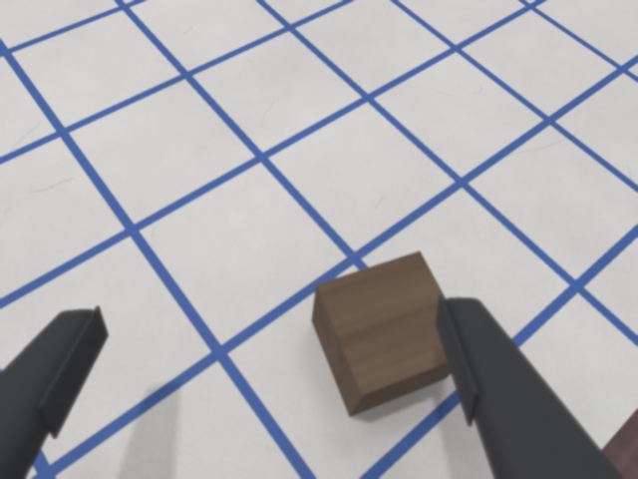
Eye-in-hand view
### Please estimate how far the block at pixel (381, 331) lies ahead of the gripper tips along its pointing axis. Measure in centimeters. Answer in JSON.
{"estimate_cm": 1.5}

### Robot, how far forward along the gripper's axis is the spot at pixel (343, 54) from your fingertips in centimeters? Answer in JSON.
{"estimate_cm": 13.8}

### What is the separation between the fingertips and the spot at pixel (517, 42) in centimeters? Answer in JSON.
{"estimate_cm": 18.0}

